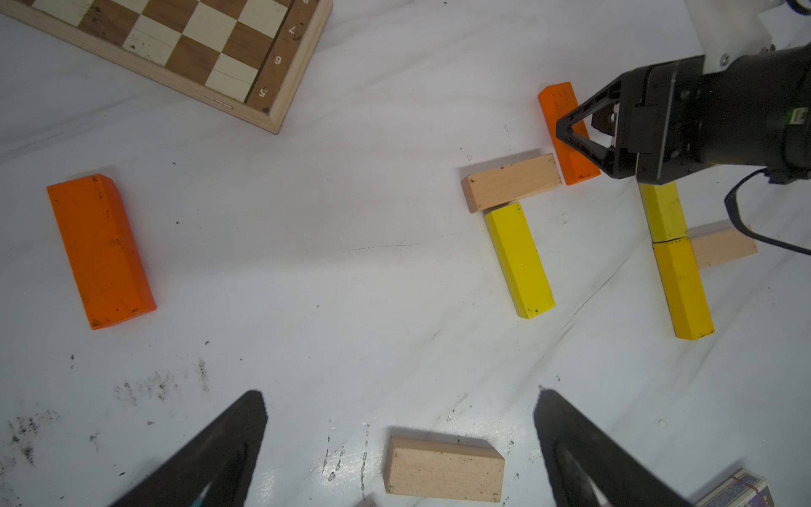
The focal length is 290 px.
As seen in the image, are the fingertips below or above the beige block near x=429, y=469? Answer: above
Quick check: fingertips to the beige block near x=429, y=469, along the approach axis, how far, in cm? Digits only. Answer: 5.2
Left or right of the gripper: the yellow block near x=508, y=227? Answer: right
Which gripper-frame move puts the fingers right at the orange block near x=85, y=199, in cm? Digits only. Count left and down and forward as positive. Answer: [19.8, -3.2, 10.9]
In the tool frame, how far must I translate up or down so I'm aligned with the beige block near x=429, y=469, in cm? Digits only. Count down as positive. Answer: 13.7
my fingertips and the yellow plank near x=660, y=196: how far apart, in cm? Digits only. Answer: 32.7
